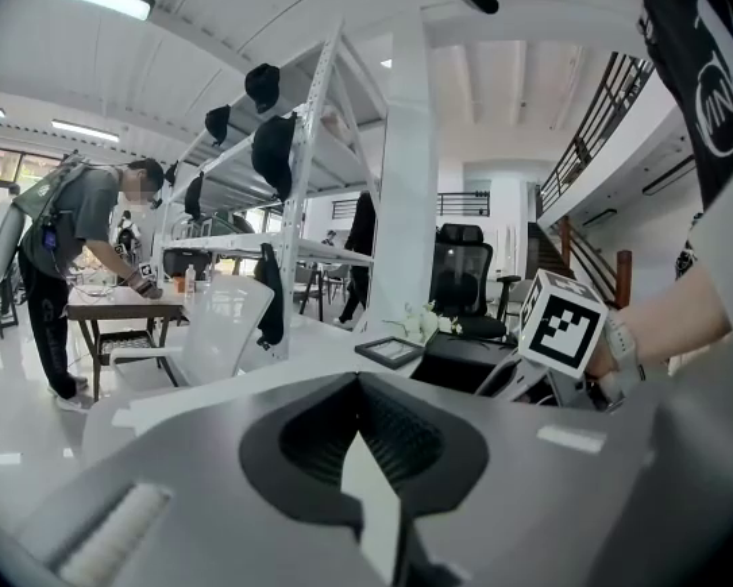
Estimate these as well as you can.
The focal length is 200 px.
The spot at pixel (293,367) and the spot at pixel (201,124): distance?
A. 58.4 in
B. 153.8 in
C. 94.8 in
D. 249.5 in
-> B
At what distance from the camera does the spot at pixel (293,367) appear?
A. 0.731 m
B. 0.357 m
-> B
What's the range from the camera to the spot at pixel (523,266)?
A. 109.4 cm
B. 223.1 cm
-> B
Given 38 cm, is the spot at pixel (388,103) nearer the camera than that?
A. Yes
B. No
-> B
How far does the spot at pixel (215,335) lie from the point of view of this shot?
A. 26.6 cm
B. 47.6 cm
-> B
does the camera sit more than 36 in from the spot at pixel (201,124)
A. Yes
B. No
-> A
